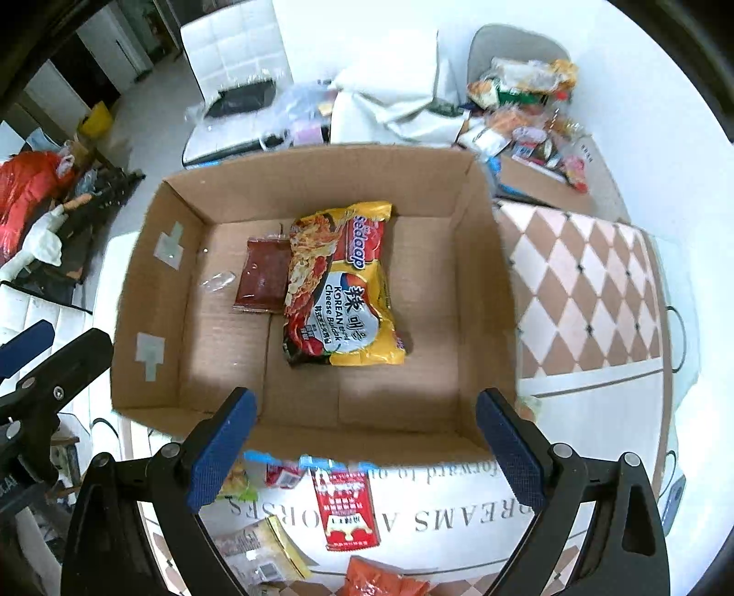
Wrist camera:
**From the camera, how far is the spot at <423, 447>? Answer in a sentence.**
The z-distance from the camera to the spot at <423, 447> is 0.188 meters.

**Which one is less deep in the scene, the spot at <175, 248> or the spot at <495, 334>? Answer in a sentence.**
Weighing the spot at <175, 248> against the spot at <495, 334> for camera distance, the nearer is the spot at <495, 334>.

**Between the spot at <233, 180> and the spot at <406, 218>, which is further from where the shot was taken? Answer in a sentence.**
Checking the spot at <406, 218> against the spot at <233, 180>, the farther from the camera turns out to be the spot at <406, 218>.

**Estimate the real-world distance between the spot at <175, 248> and the spot at <203, 377>. Reply in plain English.**
Straight-line distance, the spot at <175, 248> to the spot at <203, 377>: 0.144 meters.

**Give the depth of the spot at <183, 295> relative to the camera. Answer in a sentence.**
From the viewpoint of this photo, the spot at <183, 295> is 0.273 meters away.

**What's the camera depth reading for the spot at <203, 377>? Answer in a sentence.**
The z-distance from the camera to the spot at <203, 377> is 0.259 meters.

**I'd like to know the distance between the spot at <406, 218> and the spot at <183, 295>. Answer in a sentence.**
The direct distance between the spot at <406, 218> and the spot at <183, 295> works out to 0.266 meters.

